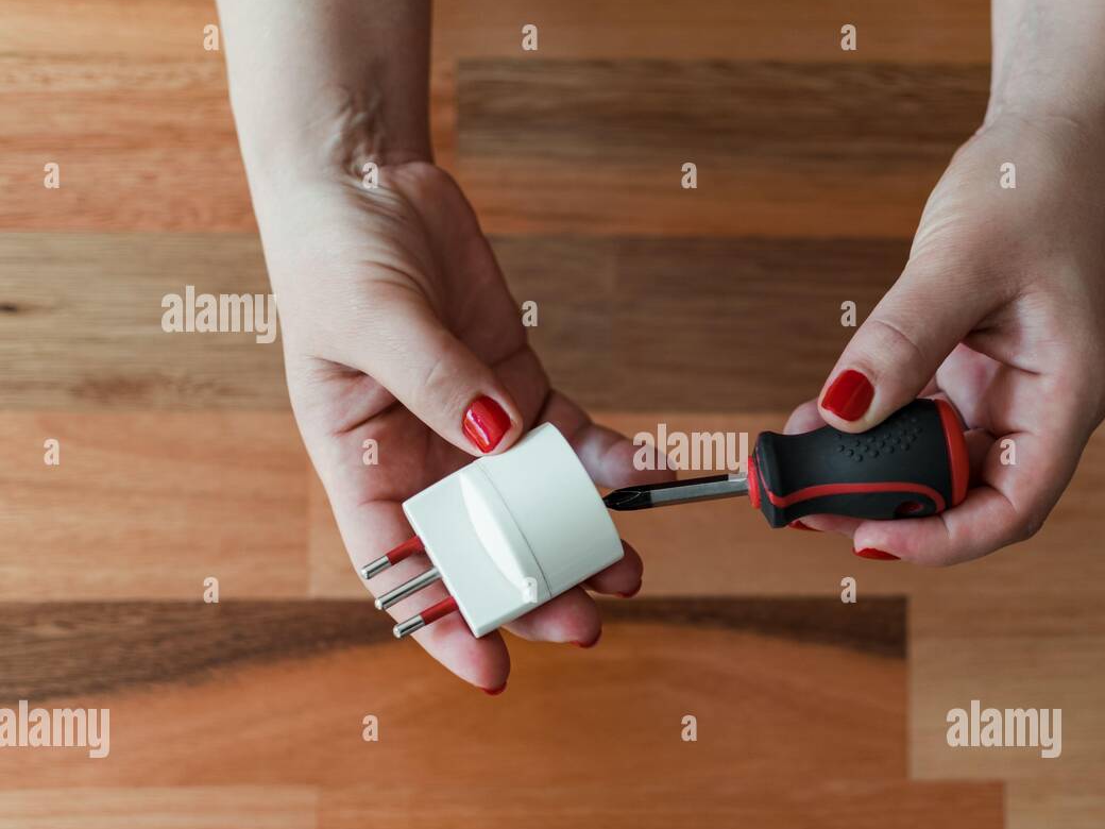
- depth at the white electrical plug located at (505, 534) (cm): 52
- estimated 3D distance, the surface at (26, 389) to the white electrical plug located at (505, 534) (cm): 29
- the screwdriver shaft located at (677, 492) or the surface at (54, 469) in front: screwdriver shaft located at (677, 492)
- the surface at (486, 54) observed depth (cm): 71
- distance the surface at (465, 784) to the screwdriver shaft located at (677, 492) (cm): 19
